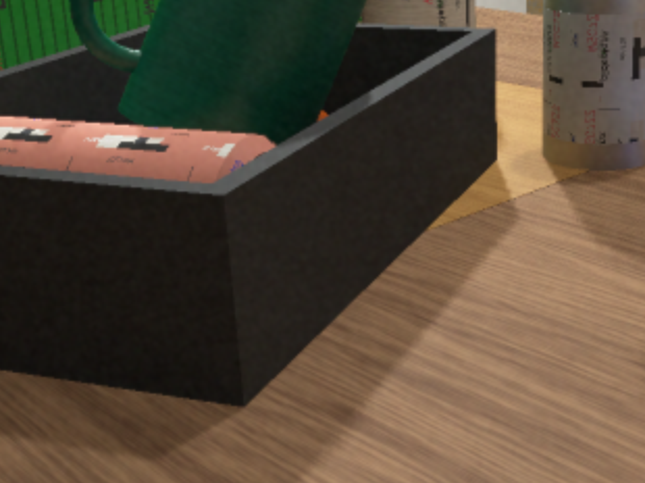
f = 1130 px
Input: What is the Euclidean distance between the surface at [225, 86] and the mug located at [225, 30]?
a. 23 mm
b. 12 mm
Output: a
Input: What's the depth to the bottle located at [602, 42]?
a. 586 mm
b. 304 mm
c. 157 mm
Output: a
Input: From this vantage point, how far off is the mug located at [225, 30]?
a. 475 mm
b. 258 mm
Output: a
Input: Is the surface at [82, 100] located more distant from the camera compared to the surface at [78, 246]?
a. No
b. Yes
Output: b
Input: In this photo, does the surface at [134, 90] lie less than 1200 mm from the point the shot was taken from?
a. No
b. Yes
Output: b
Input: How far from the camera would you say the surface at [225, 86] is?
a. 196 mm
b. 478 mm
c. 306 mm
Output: b
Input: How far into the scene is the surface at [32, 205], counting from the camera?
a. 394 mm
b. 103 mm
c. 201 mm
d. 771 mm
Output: a
